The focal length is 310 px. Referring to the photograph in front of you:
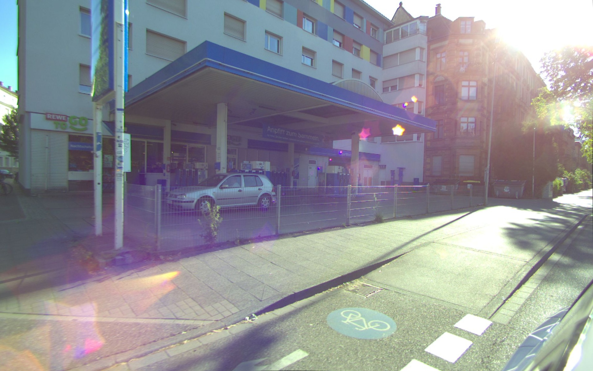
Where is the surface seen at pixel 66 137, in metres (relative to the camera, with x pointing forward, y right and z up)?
(15.56, -11.48, 2.19)

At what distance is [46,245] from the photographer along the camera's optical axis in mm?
5285

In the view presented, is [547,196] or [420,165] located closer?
[547,196]

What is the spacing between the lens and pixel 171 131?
1902 cm

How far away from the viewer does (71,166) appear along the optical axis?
15820 mm

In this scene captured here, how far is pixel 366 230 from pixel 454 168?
2825 cm

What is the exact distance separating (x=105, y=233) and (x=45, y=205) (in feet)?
24.2

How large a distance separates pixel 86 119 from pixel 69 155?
1.95m

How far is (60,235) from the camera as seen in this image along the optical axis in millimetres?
6104

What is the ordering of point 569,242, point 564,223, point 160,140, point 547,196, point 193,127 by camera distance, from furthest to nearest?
point 547,196, point 193,127, point 160,140, point 564,223, point 569,242

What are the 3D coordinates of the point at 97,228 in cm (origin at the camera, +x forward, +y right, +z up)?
(699, -445, -101)

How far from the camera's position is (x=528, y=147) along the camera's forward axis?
25988 mm

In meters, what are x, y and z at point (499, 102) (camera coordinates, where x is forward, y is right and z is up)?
(35.68, 24.04, 8.87)

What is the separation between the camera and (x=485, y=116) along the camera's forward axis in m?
32.5

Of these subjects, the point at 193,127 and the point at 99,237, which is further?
the point at 193,127

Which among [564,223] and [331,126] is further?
[331,126]

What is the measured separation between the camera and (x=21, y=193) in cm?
1680

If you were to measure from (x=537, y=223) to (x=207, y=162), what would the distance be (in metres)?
16.9

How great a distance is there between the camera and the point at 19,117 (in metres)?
16.2

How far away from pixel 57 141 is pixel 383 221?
1603cm

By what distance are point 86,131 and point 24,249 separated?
1312 centimetres

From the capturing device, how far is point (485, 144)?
3276cm

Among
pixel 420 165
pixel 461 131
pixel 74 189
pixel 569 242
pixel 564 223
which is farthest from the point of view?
pixel 420 165
